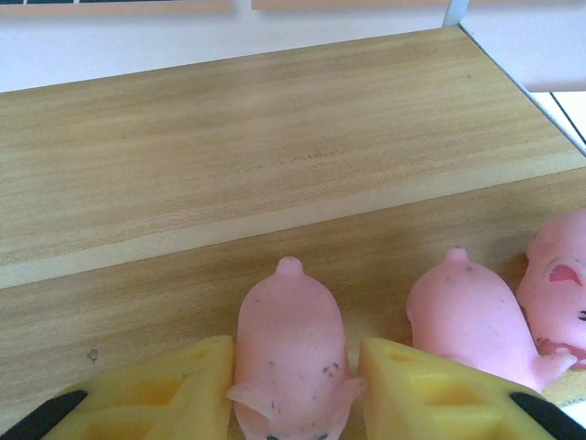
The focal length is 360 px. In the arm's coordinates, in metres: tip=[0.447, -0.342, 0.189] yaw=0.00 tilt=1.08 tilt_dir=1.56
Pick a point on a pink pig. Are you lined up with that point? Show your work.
Pink pig: at (291, 335)
Where the gripper would land, going straight down: (296, 354)
Error right in the picture ≈ -0.001 m
Error up in the picture ≈ 0.001 m
Picture right, in the arm's axes = (cos(yaw), sin(yaw)) = (cos(0.00), sin(0.00)) = (1.000, 0.000)
Picture up, in the arm's axes = (-sin(yaw), cos(yaw)) = (0.000, 1.000)
Move = error right × picture right + error up × picture up = -0.001 × (1.000, 0.000) + 0.001 × (0.000, 1.000) = (-0.001, 0.001) m
New position = tip + move = (0.447, -0.342) + (-0.001, 0.001) = (0.446, -0.341) m
Distance to move = √((-0.001)² + 0.001²) = 0.001 m
Lined up (within 0.02 m)? 0.001 < 0.02, so yes
